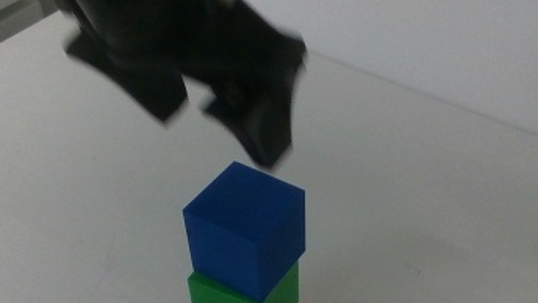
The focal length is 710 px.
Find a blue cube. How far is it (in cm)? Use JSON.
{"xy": [246, 231], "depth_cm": 37.3}
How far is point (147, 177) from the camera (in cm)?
62.6
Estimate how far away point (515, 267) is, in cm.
55.4
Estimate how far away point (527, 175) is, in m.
0.622
